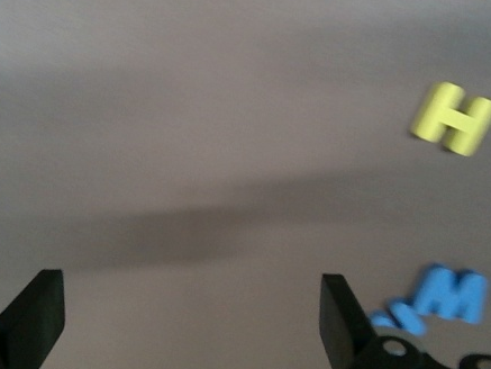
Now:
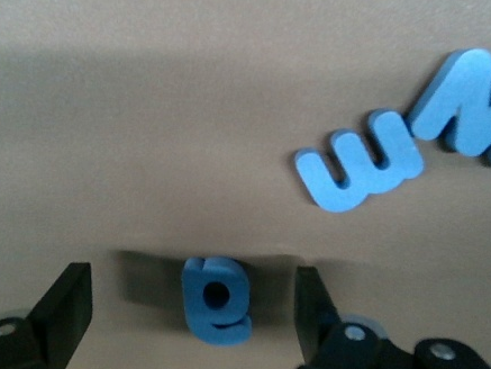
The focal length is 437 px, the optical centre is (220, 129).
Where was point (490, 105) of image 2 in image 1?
[456, 293]
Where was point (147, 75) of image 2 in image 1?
[265, 300]
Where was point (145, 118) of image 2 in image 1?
[266, 322]
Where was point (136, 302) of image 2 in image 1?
out of view
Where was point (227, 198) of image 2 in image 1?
[317, 356]
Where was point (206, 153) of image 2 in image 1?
[302, 335]
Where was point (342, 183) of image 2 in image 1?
hidden
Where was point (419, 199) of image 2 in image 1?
[424, 340]
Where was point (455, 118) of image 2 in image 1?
[438, 302]
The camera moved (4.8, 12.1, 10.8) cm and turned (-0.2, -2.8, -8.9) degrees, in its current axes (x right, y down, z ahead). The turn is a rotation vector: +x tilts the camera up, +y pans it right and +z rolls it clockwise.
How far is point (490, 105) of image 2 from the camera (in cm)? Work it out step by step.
Same point in image 1: (456, 293)
Lens distortion: small
Without the rotation = (456, 293) rotated by (0.2, 2.8, 8.9) degrees = (455, 333)
Parallax in y = 333 - 105 = 228 px
Pixels from centre = 333 - 129 = 204 px
Depth = (focal length * move down - pixels from centre * move ahead) / parallax = (437 * 12.1 - 204 * 10.8) / 228 = (5287.7 - 2203.2) / 228 = 3084.5 / 228 = 13.5 cm
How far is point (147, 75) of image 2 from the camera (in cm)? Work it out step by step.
Same point in image 1: (265, 300)
Lens distortion: small
Without the rotation = (265, 300) rotated by (0.2, 2.8, 8.9) degrees = (259, 306)
Parallax in y = 306 - 75 = 231 px
Pixels from centre = 306 - 129 = 177 px
Depth = (focal length * move down - pixels from centre * move ahead) / parallax = (437 * 12.1 - 177 * 10.8) / 231 = (5287.7 - 1911.6) / 231 = 3376.1 / 231 = 14.6 cm
